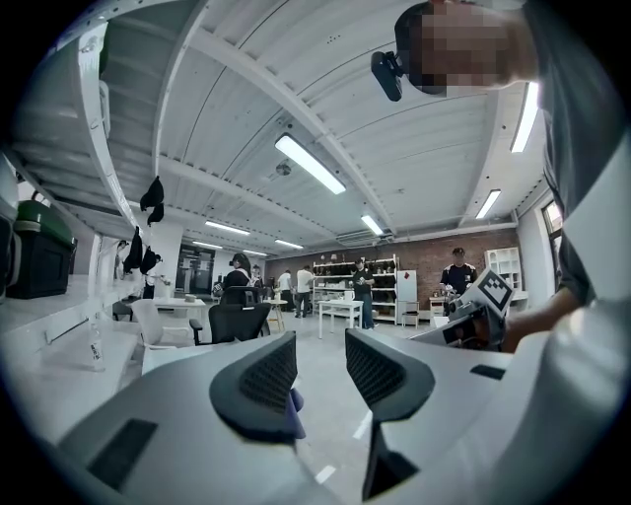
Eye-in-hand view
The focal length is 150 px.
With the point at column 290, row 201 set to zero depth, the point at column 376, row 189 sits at -0.60 m.
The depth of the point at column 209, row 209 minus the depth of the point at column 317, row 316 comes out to -1.79 m.
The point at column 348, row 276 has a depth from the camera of 4.91 m.
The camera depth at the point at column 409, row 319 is 3.30 m.
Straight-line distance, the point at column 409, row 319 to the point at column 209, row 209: 5.90 m.
